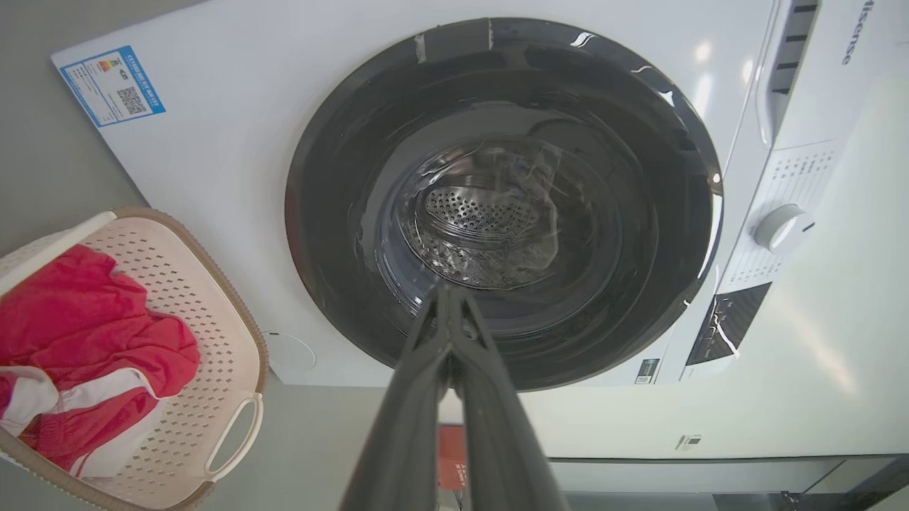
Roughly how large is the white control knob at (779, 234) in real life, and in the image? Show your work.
True size ≈ 6.0 cm
Endpoints: (768, 250), (798, 208)
Apparent size = √((798 - 768)² + (250 - 208)²) = 52 px
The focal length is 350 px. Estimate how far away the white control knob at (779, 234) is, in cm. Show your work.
Distance from the camera = focal length × true size / apparent size = 350 × 6.0 / 52 = 40.4 cm
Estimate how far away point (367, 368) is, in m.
0.68
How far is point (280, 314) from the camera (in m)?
0.60
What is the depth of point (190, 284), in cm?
45.9
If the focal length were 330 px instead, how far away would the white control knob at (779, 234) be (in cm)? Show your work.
Distance from the camera = focal length × true size / apparent size = 330 × 6.0 / 52 = 38.1 cm
